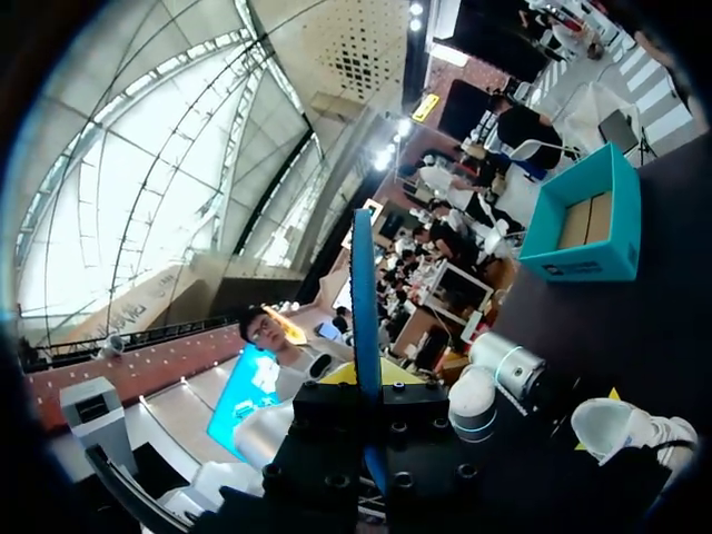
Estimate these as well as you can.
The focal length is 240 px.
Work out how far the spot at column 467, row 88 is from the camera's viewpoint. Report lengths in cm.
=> Around 426 cm
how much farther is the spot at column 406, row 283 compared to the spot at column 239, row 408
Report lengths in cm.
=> Around 251 cm
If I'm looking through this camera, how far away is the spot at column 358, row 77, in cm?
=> Around 423 cm
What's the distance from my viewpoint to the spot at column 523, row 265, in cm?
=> Around 80 cm
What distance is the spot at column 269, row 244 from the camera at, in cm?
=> Around 583 cm
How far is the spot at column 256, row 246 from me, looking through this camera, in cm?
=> Around 543 cm
